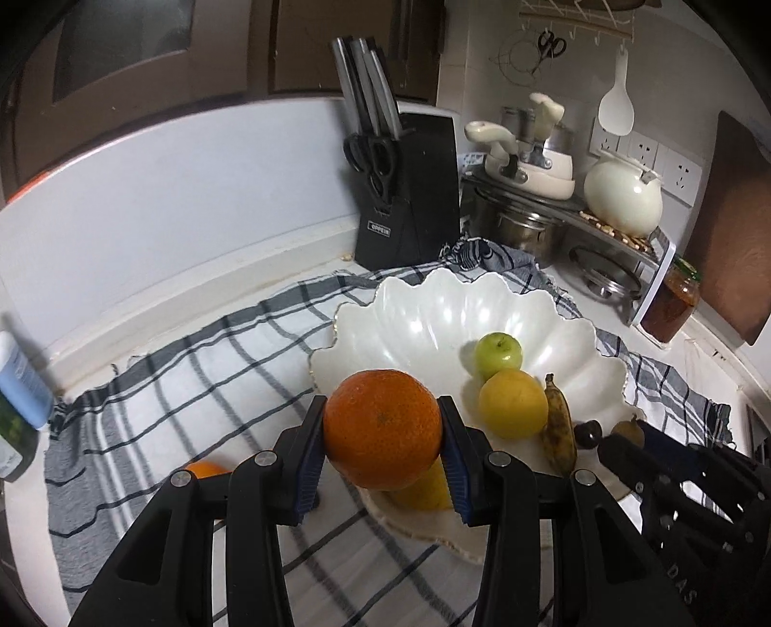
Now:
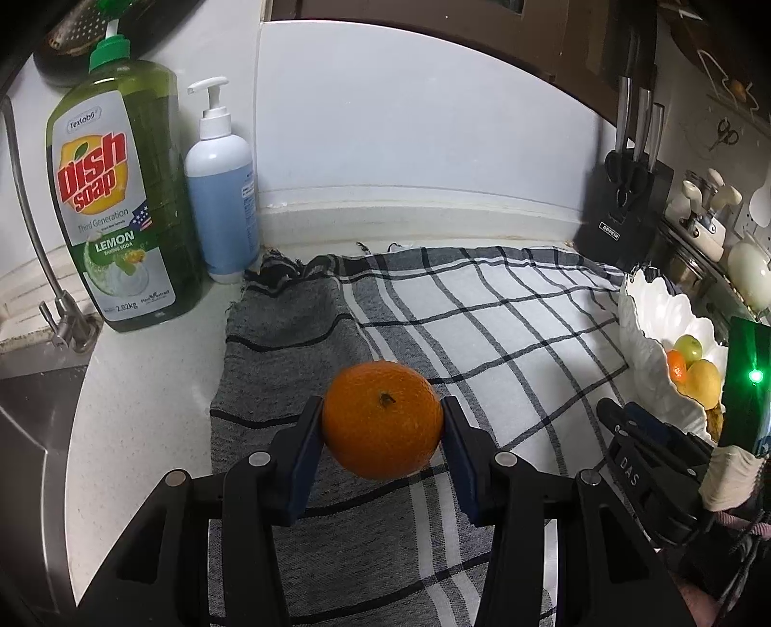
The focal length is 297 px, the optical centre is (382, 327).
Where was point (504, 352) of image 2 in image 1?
[194, 452]
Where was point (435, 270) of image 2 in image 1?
[159, 374]
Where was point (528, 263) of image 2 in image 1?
[261, 320]
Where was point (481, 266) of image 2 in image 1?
[198, 353]
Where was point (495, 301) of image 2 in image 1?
[202, 391]
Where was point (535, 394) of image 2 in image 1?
hidden
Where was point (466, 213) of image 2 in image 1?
[192, 293]
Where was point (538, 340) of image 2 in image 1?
[236, 427]
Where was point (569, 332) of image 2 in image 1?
[283, 399]
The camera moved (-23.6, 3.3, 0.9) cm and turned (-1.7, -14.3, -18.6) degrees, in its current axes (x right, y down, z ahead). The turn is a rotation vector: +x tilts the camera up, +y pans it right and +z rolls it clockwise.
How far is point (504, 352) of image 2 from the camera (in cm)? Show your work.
Match in image 1: (194, 452)
Lens distortion: too large to triangulate
Depth ≈ 23.6 cm
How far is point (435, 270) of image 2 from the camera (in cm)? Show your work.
Match in image 1: (159, 374)
Lens distortion: too large to triangulate
Depth ≈ 30.6 cm
